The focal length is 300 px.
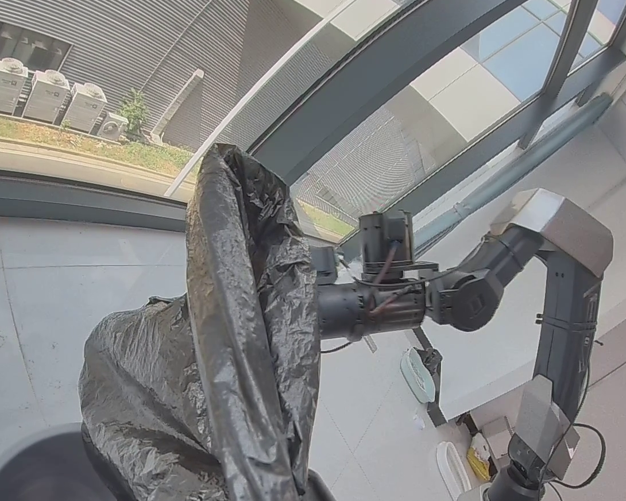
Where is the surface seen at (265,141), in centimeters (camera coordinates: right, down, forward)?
(-14.2, -34.6, 93.4)

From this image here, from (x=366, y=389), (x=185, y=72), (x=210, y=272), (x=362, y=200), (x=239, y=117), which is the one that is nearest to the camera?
(x=210, y=272)

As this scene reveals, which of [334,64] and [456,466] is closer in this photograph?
[334,64]

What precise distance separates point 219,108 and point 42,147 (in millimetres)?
445

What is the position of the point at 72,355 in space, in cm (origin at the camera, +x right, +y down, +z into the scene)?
(-43.3, 17.2, 41.0)

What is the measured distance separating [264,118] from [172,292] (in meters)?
0.577

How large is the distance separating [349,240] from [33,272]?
6.772 ft

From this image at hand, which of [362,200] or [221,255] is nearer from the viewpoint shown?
[221,255]

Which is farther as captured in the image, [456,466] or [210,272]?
[456,466]

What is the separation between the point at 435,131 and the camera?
1796 millimetres

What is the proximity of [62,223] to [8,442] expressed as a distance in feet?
1.647

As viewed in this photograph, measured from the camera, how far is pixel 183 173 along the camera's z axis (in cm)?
85.6

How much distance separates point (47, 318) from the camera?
413mm

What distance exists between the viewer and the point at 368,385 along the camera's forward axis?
1.352m

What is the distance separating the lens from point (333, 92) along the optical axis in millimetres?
852

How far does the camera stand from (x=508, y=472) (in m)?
0.339

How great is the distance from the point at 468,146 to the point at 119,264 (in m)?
2.292

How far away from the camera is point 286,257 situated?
10.3 cm

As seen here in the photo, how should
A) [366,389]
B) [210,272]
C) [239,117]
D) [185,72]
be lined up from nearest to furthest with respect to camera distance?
[210,272], [185,72], [239,117], [366,389]

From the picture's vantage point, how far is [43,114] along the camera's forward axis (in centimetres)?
44.9

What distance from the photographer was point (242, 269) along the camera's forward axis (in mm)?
82

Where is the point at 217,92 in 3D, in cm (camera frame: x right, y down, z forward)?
(-22.8, -41.1, 71.8)

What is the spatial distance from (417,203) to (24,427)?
7.684 feet
